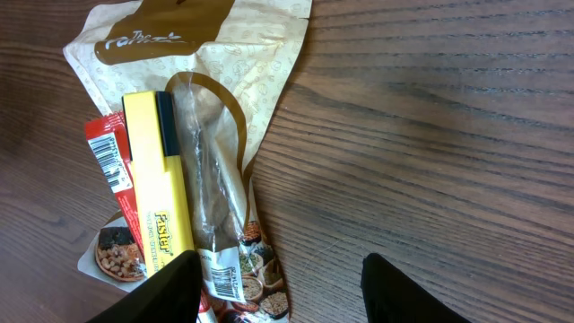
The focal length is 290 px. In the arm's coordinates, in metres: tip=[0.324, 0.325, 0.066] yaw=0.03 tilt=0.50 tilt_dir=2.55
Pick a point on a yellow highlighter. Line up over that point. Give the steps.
Yellow highlighter: pixel (148, 106)
Where the gripper would land: (339, 205)
Error right in the image ≈ -0.083 m
Error up in the image ≈ 0.054 m
Image right, in the arm's axes = (cos(yaw), sin(yaw)) = (cos(0.03), sin(0.03)) = (1.000, 0.030)
Image up, in the arm's axes = (-sin(yaw), cos(yaw)) = (-0.030, 1.000)
Move = error right · image right + error up · image up = -0.083 · (1.000, 0.030) + 0.054 · (-0.030, 1.000) = (-0.085, 0.052) m
Goal = tip + move = (0.324, 0.325) + (-0.085, 0.052) = (0.239, 0.377) m
Distance to move = √((-0.085)² + 0.052²) = 0.100 m
Lined up before moving (within 0.02 m)? 0.100 ≥ 0.02, so no
